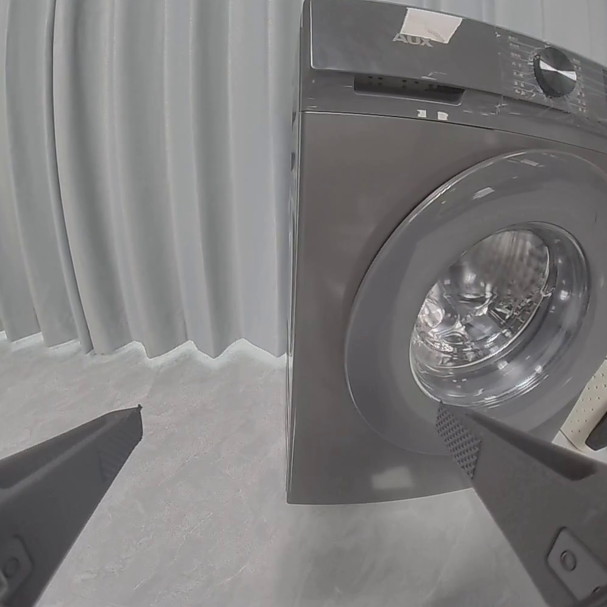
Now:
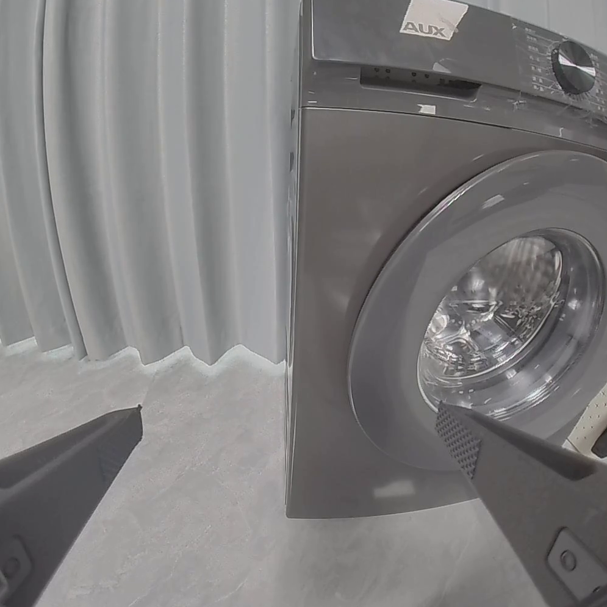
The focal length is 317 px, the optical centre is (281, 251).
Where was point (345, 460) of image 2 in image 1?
[343, 444]
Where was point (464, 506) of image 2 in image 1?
[459, 494]
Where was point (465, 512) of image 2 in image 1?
[460, 501]
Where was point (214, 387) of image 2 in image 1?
[217, 380]
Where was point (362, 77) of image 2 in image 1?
[356, 84]
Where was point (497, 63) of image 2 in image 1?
[481, 69]
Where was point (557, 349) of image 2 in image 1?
[547, 339]
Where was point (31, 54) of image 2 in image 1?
[41, 56]
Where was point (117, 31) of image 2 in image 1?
[125, 35]
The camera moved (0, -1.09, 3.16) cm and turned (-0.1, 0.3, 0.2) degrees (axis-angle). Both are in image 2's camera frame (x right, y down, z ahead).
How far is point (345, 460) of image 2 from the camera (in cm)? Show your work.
Same point in image 1: (343, 444)
Lens distortion: too large to triangulate
Estimated depth ≈ 43.1 cm
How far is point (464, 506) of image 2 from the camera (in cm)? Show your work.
Same point in image 1: (459, 494)
Lens distortion: too large to triangulate
Estimated depth ≈ 50.4 cm
